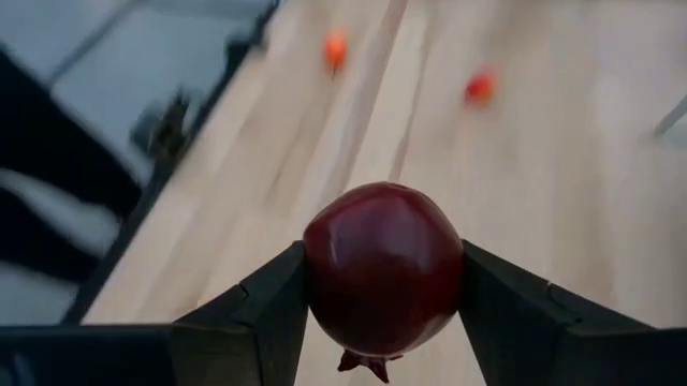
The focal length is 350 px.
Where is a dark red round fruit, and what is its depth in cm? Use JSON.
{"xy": [385, 267], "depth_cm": 8.1}
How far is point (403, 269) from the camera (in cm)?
8.1
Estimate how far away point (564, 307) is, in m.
0.06
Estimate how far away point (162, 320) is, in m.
0.29
